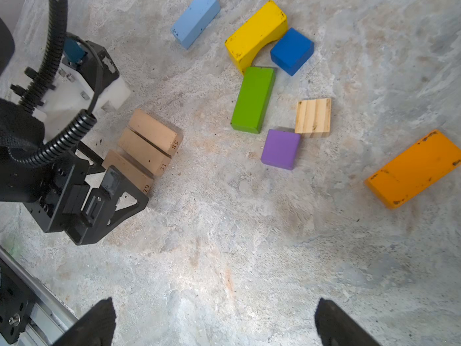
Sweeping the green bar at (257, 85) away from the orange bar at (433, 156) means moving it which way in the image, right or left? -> left
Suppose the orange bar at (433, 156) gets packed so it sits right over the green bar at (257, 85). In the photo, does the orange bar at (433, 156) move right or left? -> left
